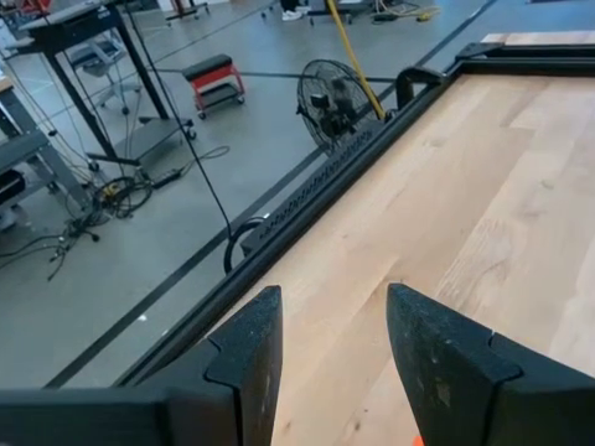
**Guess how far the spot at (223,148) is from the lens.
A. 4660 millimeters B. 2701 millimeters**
B.

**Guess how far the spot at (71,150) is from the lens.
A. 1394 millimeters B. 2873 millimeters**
B.

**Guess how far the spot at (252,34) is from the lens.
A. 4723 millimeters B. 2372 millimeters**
A.

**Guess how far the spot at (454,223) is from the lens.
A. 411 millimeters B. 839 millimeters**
A.

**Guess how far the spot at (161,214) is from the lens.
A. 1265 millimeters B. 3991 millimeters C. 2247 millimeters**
C.

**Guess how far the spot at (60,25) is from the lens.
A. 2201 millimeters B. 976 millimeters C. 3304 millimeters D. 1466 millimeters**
A.

